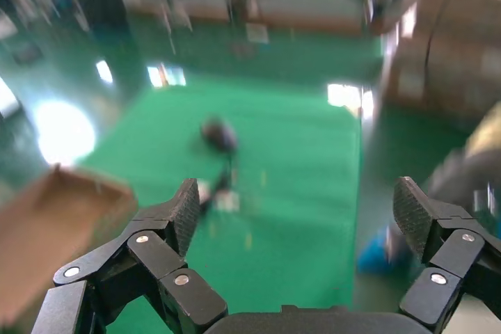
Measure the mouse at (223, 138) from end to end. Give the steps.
Real span ≈ 9.3 cm
Endpoints: (204, 123), (237, 148)
Span in the image = sqrt((237 - 204)^2 + (148 - 123)^2) = 41 px
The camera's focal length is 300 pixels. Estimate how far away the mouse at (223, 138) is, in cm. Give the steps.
Distance from the camera = focal length * real span / span in the image = 300 * 9.3 / 41 = 68.0 cm
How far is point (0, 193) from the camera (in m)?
1.623
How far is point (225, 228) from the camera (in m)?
0.533
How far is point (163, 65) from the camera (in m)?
2.578
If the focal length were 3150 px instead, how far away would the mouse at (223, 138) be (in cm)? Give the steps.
Distance from the camera = focal length * real span / span in the image = 3150 * 9.3 / 41 = 714.5 cm
